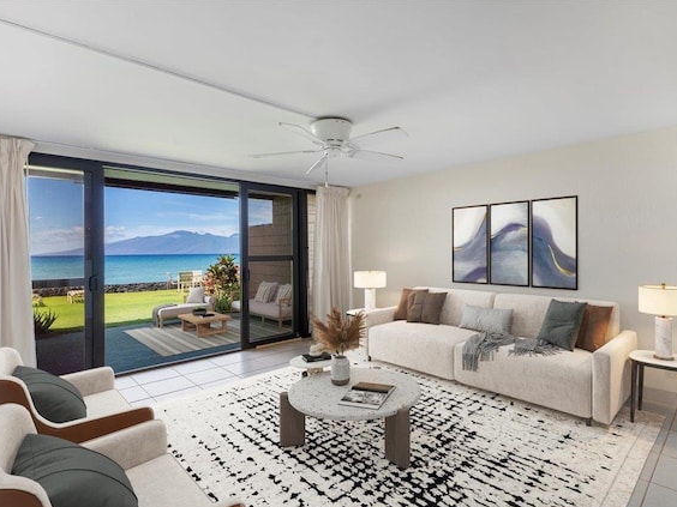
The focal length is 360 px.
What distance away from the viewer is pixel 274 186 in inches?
223

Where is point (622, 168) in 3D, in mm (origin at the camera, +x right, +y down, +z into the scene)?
(2834, -849, 3500)

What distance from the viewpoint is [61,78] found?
239 centimetres

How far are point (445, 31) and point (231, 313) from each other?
7.39 metres

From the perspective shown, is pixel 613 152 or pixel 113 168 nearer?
pixel 613 152

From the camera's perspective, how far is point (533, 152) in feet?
13.6

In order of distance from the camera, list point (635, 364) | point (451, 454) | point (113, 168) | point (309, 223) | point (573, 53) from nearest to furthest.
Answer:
1. point (573, 53)
2. point (451, 454)
3. point (635, 364)
4. point (113, 168)
5. point (309, 223)

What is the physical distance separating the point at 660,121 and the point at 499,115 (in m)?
1.49

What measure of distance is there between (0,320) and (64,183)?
1523mm

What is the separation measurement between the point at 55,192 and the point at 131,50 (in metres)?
2.75

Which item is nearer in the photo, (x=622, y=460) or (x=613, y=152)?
(x=622, y=460)

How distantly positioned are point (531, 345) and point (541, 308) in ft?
2.15

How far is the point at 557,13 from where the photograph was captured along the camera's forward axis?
171 centimetres

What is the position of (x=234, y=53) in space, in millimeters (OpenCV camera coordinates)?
(-597, -1156, 2094)

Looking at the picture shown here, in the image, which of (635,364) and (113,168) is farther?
(113,168)

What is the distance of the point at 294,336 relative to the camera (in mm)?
5978

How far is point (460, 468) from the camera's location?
7.64 ft

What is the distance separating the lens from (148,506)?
144cm

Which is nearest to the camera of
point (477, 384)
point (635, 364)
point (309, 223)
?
point (635, 364)

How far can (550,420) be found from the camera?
9.72 feet

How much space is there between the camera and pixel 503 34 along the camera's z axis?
1871 mm

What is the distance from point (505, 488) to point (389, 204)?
14.0 ft

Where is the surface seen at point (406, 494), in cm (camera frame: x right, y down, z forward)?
(40, 141, 209)
